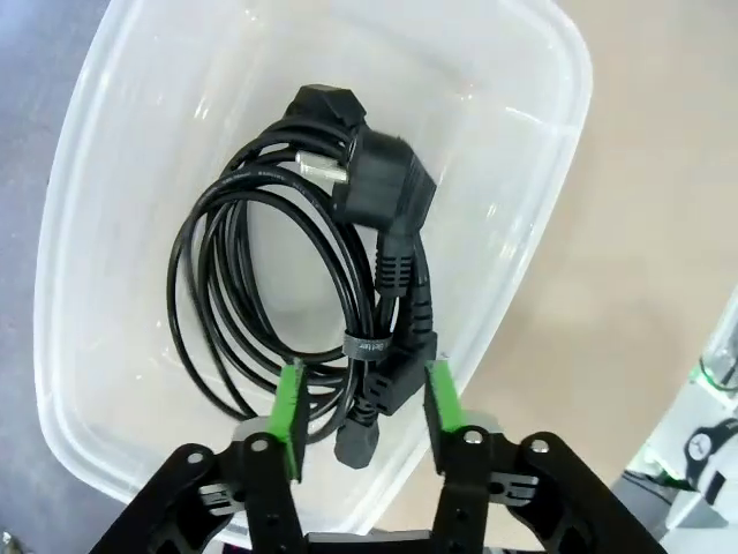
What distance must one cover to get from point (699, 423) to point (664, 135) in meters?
0.436

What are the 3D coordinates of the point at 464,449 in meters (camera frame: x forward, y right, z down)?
(0.103, 0.026, 0.044)

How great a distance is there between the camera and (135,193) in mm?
212

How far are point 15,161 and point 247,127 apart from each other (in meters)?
1.059

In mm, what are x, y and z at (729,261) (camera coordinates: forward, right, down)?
(311, 368, -23)

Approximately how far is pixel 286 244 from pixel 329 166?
0.326 feet

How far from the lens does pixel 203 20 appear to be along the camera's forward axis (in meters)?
0.187

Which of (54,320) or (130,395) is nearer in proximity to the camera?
(54,320)

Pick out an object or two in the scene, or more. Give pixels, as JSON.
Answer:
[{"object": "coiled cable", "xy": [375, 191]}]

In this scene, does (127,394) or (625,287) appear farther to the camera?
(625,287)

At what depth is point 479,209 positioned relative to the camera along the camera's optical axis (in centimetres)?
28.2

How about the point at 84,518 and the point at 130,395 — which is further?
the point at 84,518

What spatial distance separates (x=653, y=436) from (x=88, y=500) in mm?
1902

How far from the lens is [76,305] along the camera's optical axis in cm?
18.9

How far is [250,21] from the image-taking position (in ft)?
0.712

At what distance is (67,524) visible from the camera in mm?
1271

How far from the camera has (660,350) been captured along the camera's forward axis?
334 millimetres

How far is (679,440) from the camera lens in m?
0.462
